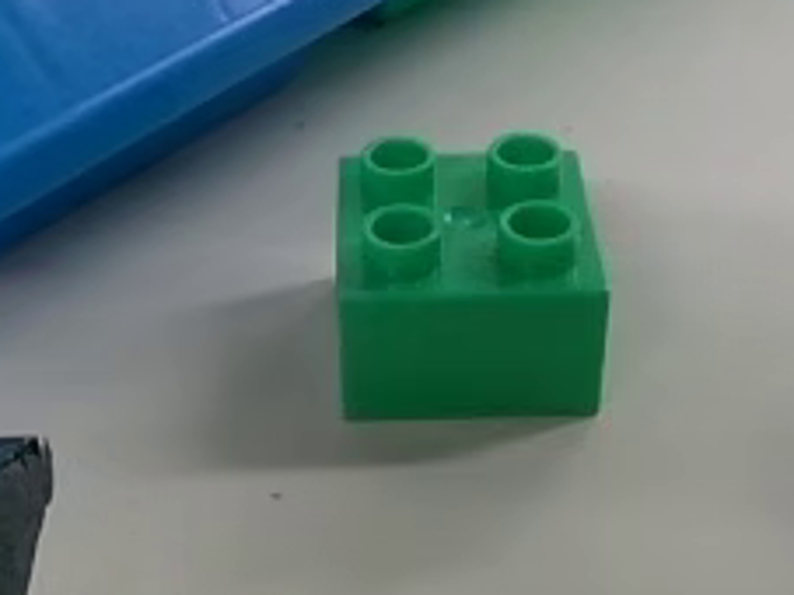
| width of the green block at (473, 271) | 3.1 cm |
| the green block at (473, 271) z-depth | 16.1 cm |
